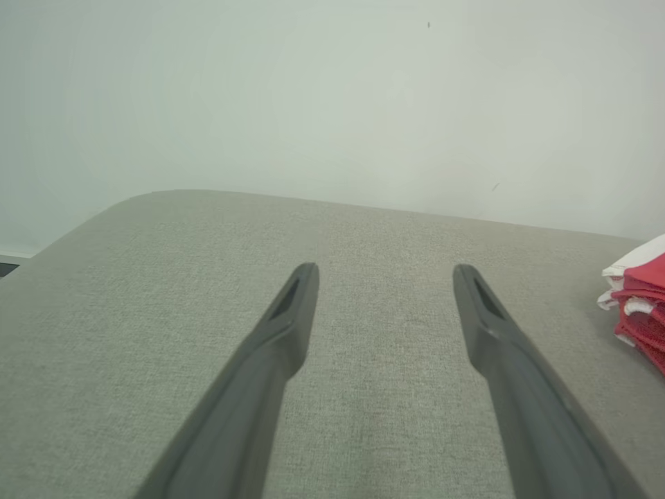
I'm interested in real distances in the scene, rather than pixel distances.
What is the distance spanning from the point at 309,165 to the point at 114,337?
437 millimetres

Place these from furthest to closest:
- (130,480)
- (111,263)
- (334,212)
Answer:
(334,212) → (111,263) → (130,480)

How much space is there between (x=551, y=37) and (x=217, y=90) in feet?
1.777

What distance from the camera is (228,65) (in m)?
0.543

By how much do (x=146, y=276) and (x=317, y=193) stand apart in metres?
0.377

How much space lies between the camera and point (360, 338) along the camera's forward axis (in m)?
0.244

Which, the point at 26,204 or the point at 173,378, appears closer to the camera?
the point at 173,378

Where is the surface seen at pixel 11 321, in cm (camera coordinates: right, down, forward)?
(-23.6, 5.3, 26.4)

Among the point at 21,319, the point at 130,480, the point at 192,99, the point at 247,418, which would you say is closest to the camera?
the point at 247,418

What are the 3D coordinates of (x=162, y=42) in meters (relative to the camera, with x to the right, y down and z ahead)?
(-0.265, -0.324, 0.537)

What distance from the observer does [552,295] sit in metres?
0.294

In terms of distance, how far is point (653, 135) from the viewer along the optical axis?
0.524 metres

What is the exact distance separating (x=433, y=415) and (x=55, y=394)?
0.227 meters

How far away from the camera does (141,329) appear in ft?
0.828

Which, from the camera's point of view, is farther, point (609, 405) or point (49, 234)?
point (49, 234)

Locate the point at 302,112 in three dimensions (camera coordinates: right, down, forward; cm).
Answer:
(-5.0, -23.0, 56.8)

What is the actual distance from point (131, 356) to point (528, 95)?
630 millimetres

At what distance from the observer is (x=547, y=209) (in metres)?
0.614

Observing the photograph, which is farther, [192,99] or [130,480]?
[192,99]

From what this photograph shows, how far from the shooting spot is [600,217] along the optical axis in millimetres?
612

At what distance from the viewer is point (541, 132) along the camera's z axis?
544mm

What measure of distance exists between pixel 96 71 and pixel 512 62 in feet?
2.219

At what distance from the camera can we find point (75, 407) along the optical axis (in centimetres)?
20.6
